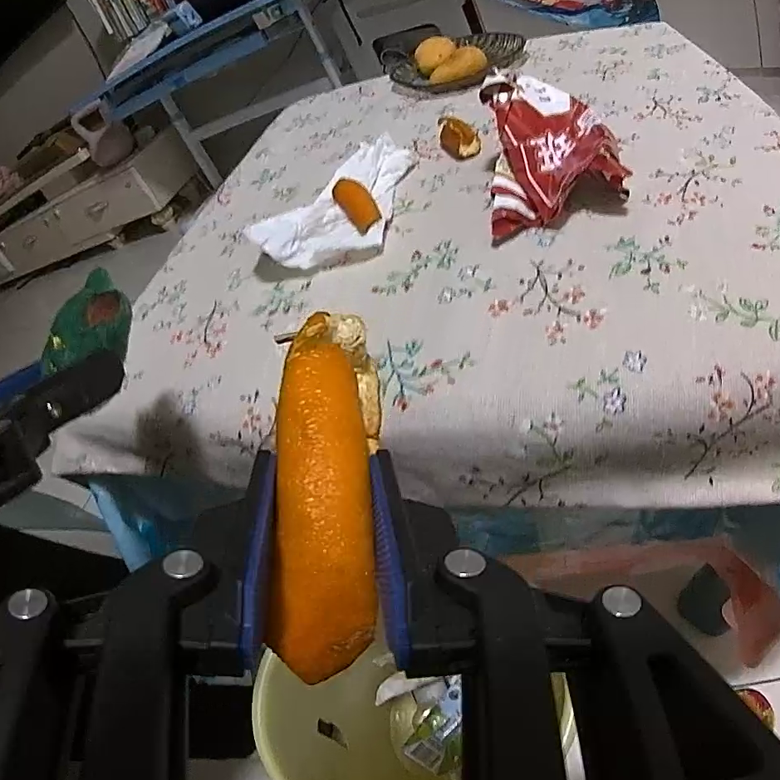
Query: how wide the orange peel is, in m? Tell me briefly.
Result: 0.020 m wide.
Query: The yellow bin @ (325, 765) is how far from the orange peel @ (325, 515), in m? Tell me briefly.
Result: That's roughly 0.349 m.
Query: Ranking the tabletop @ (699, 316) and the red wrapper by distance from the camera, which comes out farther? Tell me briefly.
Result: The red wrapper is further away.
